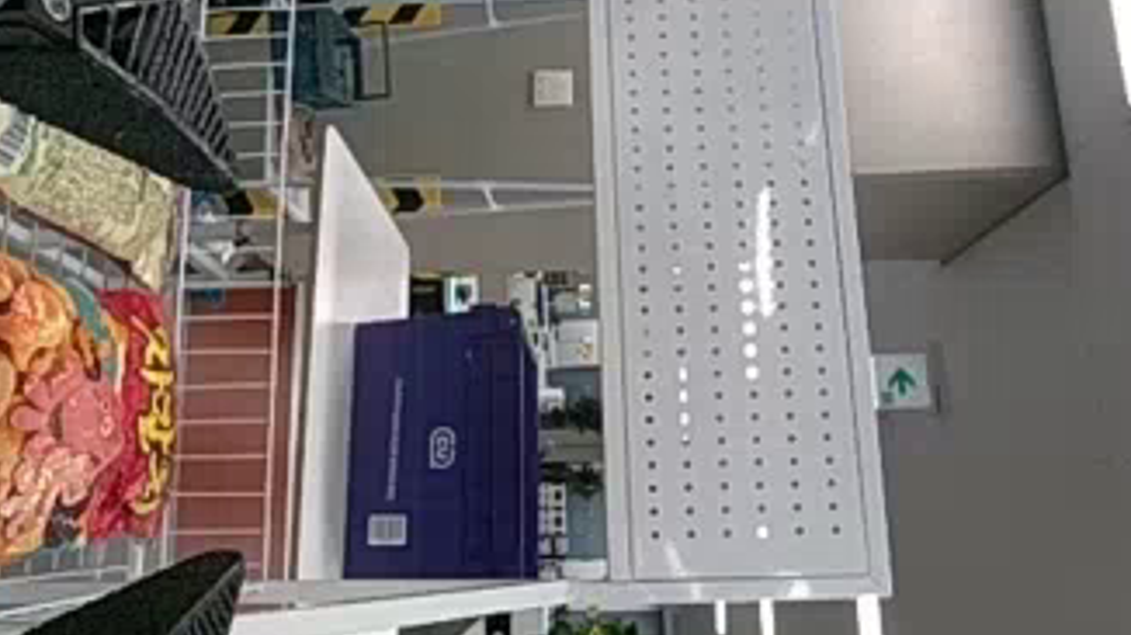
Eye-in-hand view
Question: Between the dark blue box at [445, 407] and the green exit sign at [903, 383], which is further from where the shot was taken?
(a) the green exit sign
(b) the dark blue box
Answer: (a) the green exit sign

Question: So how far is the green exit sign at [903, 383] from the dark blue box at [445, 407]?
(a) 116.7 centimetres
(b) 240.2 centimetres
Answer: (b) 240.2 centimetres

